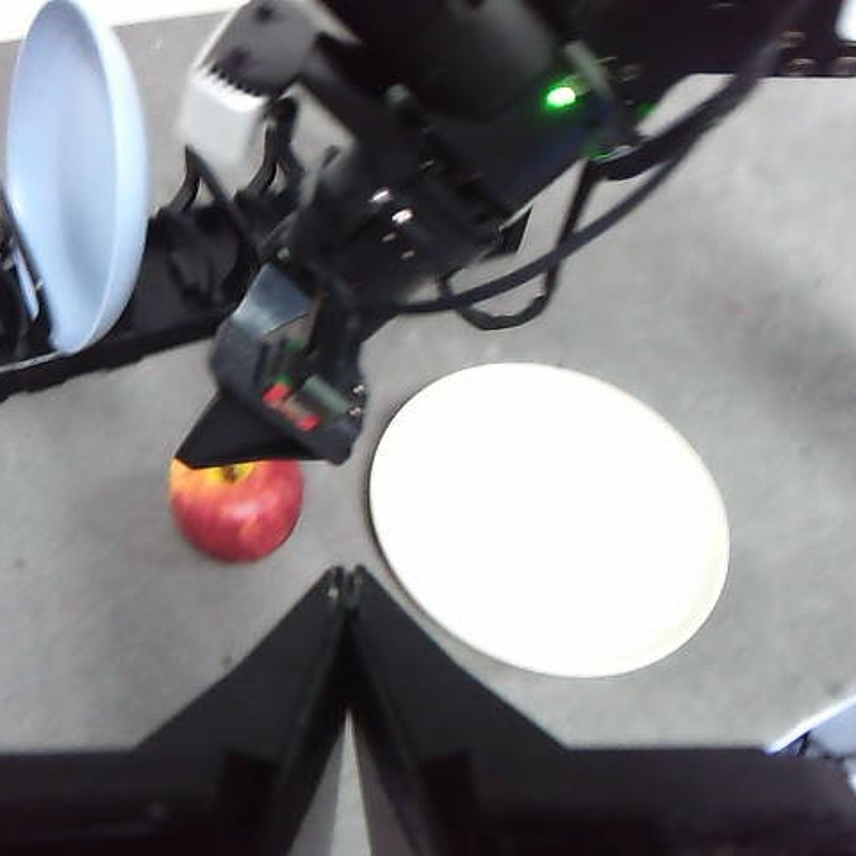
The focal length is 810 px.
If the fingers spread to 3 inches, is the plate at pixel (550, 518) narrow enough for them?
nope

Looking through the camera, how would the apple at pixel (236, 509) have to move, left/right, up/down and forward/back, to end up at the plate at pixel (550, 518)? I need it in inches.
6.9 right; 0.5 down; 2.8 forward

